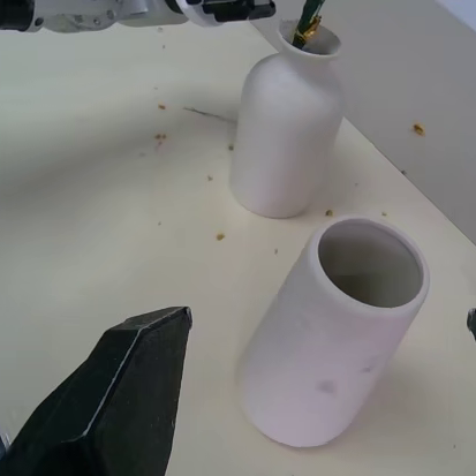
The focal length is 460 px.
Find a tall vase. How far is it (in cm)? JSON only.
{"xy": [292, 108], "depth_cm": 31.1}
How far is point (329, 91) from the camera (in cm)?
31.6
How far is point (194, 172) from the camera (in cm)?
40.0
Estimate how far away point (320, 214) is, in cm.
41.3
